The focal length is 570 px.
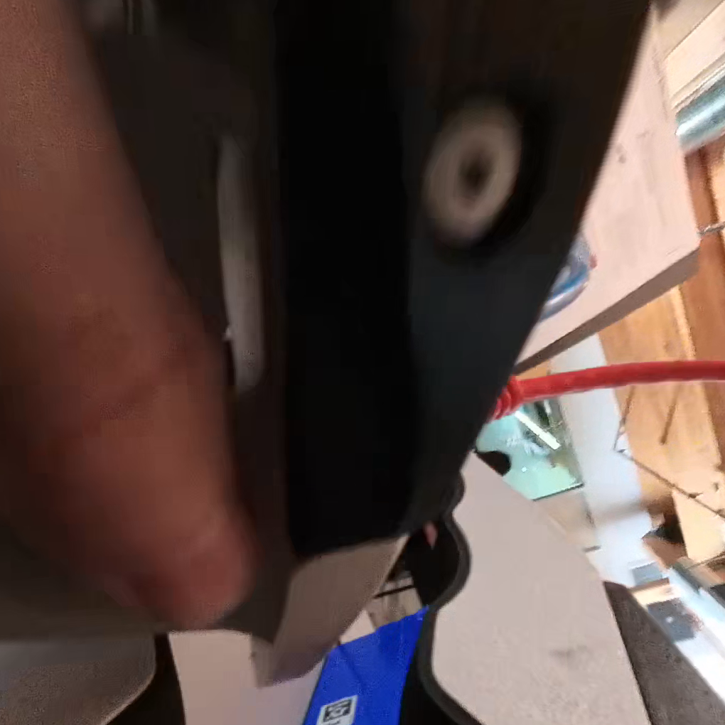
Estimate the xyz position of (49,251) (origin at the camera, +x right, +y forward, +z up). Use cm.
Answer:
(-2.1, 3.8, 0.7)

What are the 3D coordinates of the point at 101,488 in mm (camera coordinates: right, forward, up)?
(-22, 45, -11)

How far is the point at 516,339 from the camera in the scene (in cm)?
4.8

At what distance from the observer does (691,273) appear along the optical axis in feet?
2.314

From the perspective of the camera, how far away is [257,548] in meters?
0.058

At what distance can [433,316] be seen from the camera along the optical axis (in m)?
0.044

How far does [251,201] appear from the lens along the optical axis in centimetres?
4.6

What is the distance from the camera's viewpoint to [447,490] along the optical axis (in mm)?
57

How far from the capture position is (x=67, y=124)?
0.126 feet

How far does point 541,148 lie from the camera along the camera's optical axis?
4.0 centimetres

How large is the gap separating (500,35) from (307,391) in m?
0.025

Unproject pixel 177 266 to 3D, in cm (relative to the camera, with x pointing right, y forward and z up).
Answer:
(-1.5, 4.6, 0.7)

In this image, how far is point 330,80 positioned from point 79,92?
0.016 meters

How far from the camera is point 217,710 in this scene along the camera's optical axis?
279 mm
